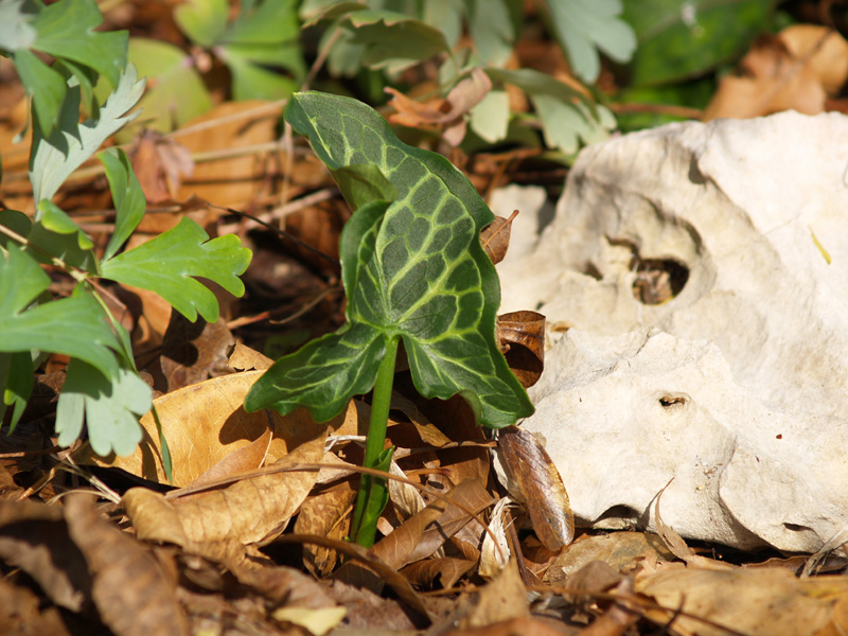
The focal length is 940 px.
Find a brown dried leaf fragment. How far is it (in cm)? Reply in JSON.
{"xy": [212, 430], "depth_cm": 29.7}
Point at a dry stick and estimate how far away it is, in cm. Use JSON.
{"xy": [333, 466], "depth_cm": 26.7}
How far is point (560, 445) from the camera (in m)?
0.301
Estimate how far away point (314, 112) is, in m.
0.283
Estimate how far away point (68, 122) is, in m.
0.273
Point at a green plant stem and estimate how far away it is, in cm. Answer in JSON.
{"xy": [376, 454], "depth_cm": 27.8}
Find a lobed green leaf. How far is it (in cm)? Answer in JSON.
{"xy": [181, 267], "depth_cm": 27.9}
